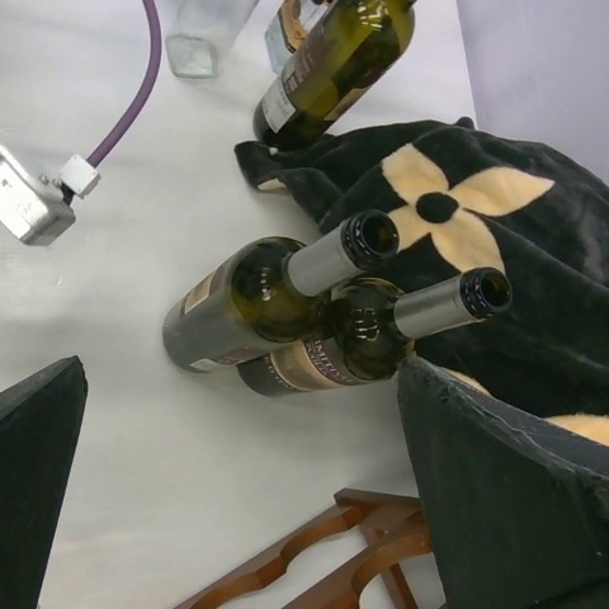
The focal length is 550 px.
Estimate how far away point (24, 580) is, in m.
0.11
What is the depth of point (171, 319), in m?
0.49
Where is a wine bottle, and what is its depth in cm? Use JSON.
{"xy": [358, 38], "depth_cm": 45.1}
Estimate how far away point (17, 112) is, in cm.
51.1
